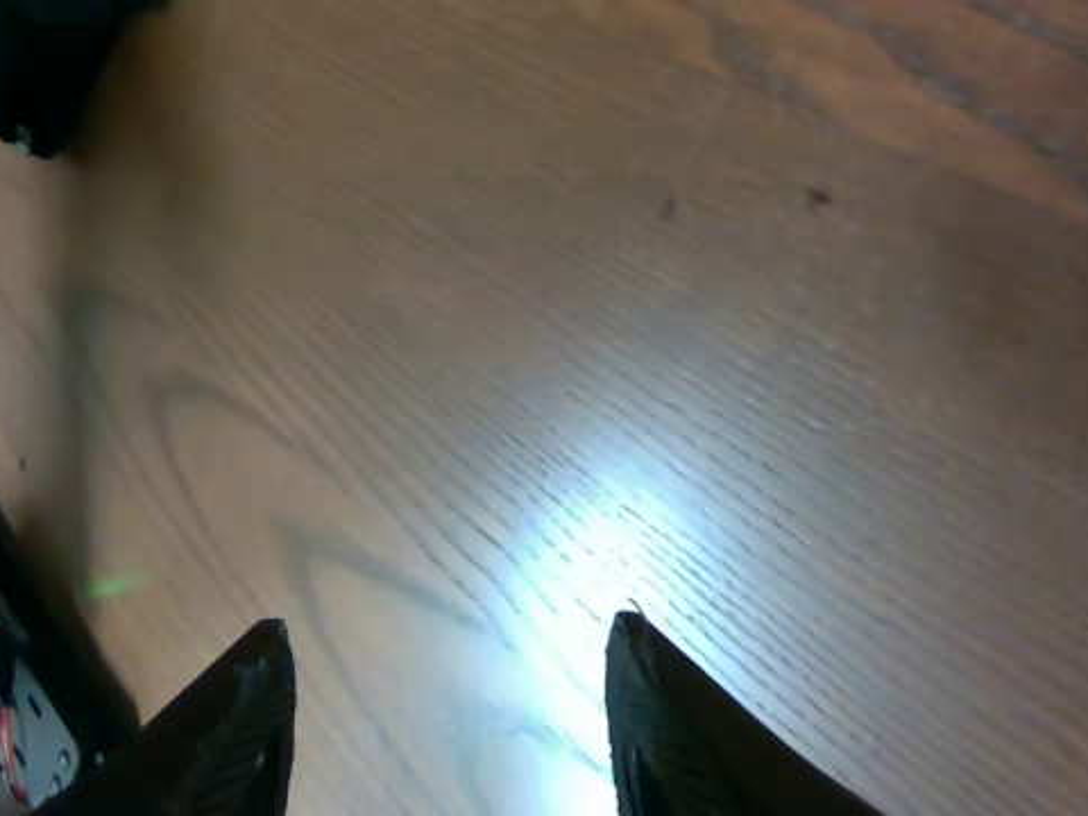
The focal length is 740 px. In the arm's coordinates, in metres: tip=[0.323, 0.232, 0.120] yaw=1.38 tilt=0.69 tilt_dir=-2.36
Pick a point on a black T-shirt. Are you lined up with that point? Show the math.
Black T-shirt: at (21, 55)
Spot straight below the gripper: (717, 509)
Offset right in the image ≈ -0.300 m
Offset up in the image ≈ 0.179 m
Image right, in the arm's axes = (cos(yaw), sin(yaw)) = (cos(1.38), sin(1.38)) = (0.190, 0.982)
Image up, in the arm's axes = (-sin(yaw), cos(yaw)) = (-0.982, 0.190)
Move = offset right × image right + offset up × image up = -0.300 × (0.190, 0.982) + 0.179 × (-0.982, 0.190) = (-0.233, -0.261) m
New position = tip + move = (0.323, 0.232) + (-0.233, -0.261) = (0.090, -0.029) m
Length of the move = √((-0.233)² + (-0.261)²) = 0.350 m
Lined up (within 0.02 m)? 0.350 ≥ 0.02, so no
